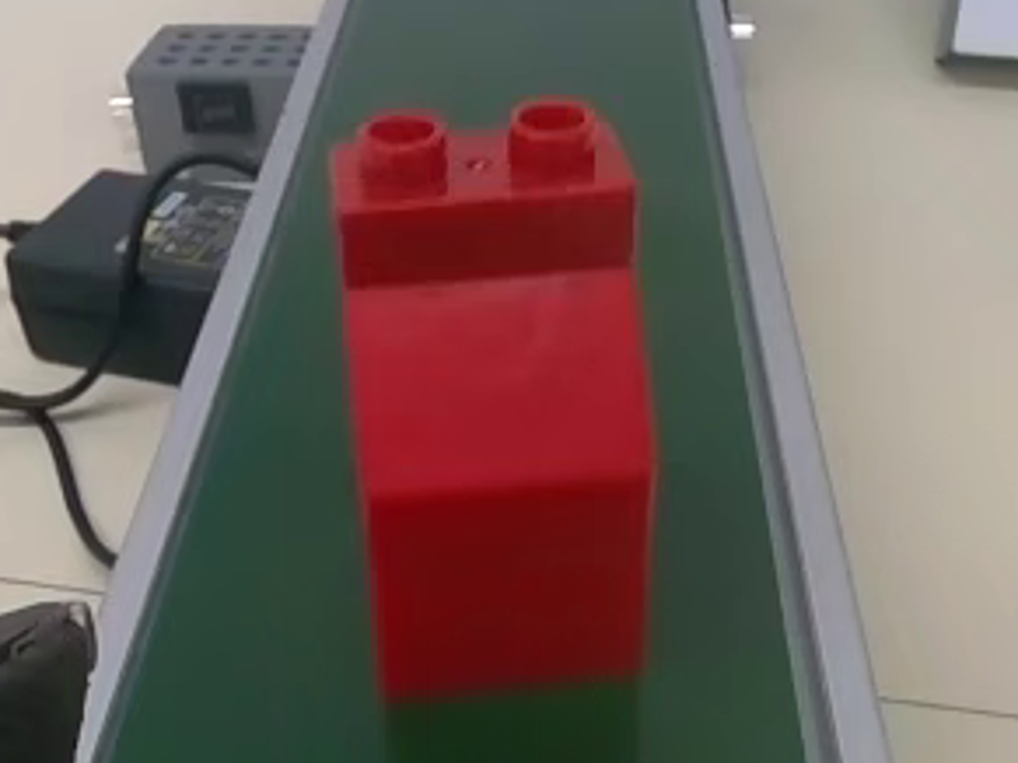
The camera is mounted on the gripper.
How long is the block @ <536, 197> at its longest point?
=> 3.3 centimeters
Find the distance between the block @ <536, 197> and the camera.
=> 15.3 centimeters
